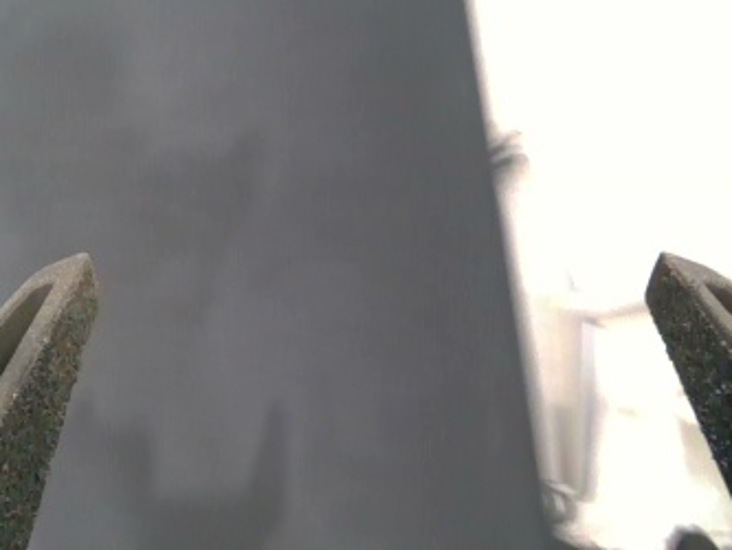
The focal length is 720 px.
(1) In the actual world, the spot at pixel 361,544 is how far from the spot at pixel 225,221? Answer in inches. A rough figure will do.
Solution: Close to 8 inches.
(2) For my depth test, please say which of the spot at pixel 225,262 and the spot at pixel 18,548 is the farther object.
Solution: The spot at pixel 225,262, I'd say.
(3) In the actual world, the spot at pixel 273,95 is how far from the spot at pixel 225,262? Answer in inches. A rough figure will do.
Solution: I get 4 inches.
